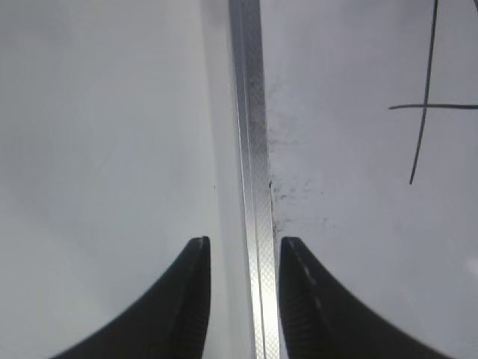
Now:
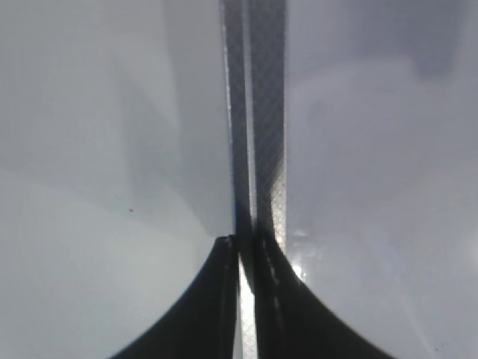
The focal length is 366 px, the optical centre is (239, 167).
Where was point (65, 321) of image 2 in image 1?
[132, 160]
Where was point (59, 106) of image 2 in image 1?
[141, 15]
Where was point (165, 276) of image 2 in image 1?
[194, 126]
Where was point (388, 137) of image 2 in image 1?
[317, 30]
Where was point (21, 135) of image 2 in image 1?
[119, 33]
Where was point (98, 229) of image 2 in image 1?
[157, 93]
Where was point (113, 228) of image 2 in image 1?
[165, 92]
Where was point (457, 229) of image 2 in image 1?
[364, 90]
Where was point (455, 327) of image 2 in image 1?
[375, 163]
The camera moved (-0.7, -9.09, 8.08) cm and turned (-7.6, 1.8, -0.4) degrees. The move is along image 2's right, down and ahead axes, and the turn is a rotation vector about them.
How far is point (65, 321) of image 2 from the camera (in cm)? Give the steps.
Match in image 1: (132, 160)
Lens distortion: small
Without the rotation = (132, 160) rotated by (7.6, -1.8, 0.4) degrees = (118, 110)
Parallax in y = 110 - 321 = -211 px
Pixels from centre = 110 - 167 = -57 px
Depth = (focal length * move down - pixels from centre * move ahead) / parallax = (366 * (-9.09) - (-57) * 8.08) / (-211) = (-3326.94 - (-460.56)) / (-211) = -2866.38 / (-211) = 13.6 cm
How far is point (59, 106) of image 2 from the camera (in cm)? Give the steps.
Match in image 1: (141, 15)
Lens distortion: small
Without the rotation = (141, 15) rotated by (7.6, -1.8, 0.4) degrees = (123, -48)
Parallax in y = -48 - 106 = -154 px
Pixels from centre = -48 - 167 = -215 px
Depth = (focal length * move down - pixels from centre * move ahead) / parallax = (366 * (-9.09) - (-215) * 8.08) / (-154) = (-3326.94 - (-1737.2)) / (-154) = -1589.74 / (-154) = 10.3 cm
